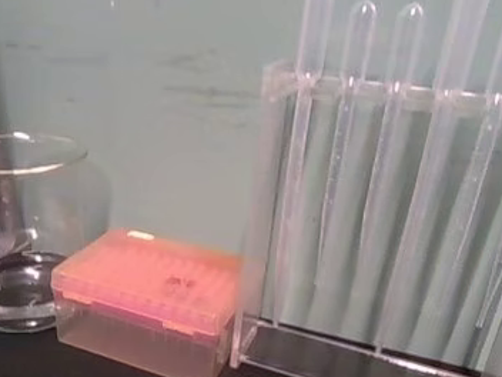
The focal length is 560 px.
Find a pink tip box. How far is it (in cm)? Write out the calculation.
Position in the image: (147, 302)
Endpoints: (51, 279), (229, 325)
Apparent size = √((229 − 51)² + (325 − 279)²) = 184 px
Real size ≈ 11.8 cm
Distance = focal length × real size / apparent size = 560 × 11.8 / 184 = 35.9 cm
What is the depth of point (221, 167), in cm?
39.0
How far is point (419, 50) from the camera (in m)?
0.315
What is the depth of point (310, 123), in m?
0.353
